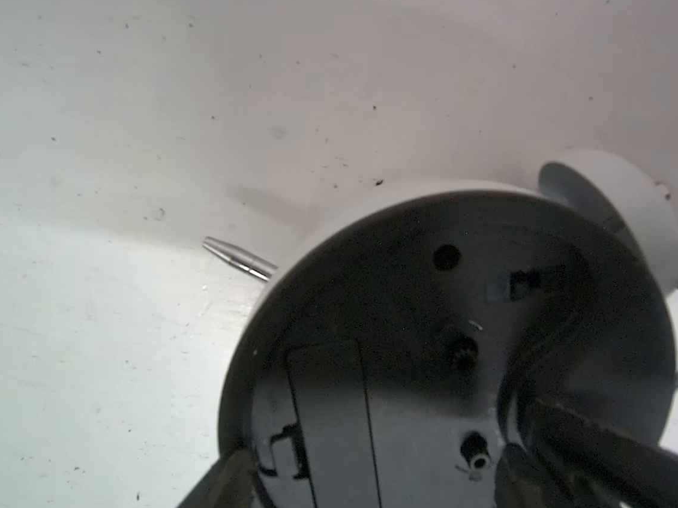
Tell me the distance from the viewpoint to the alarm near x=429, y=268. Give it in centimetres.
8.9 cm
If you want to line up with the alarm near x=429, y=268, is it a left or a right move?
right
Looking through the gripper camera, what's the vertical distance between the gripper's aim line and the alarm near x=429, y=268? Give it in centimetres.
up by 4.2 cm
